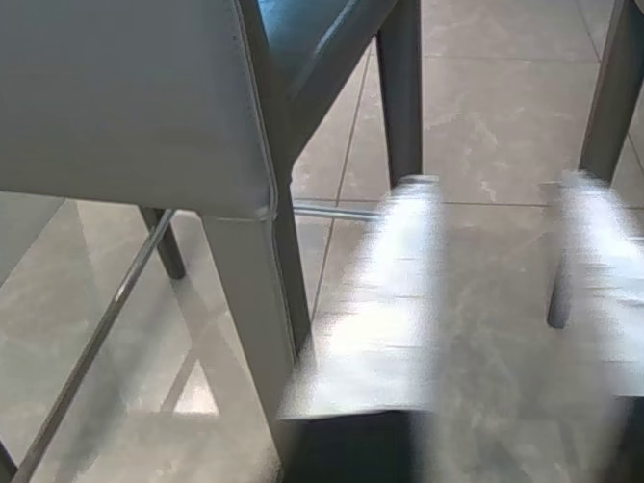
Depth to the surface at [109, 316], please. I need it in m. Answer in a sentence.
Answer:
The distance between the lens and the surface at [109, 316] is 0.825 m.
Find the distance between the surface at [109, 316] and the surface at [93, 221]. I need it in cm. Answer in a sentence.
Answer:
In the real scene, the surface at [109, 316] and the surface at [93, 221] are separated by 39.6 cm, point to point.
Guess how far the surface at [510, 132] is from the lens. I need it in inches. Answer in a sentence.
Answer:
In camera coordinates, the surface at [510, 132] has a depth of 50.1 in.
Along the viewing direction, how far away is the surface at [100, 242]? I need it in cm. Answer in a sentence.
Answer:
The range from the camera to the surface at [100, 242] is 113.1 cm.
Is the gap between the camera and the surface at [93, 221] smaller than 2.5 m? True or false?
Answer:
True
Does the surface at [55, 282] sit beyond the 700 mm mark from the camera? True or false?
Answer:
True
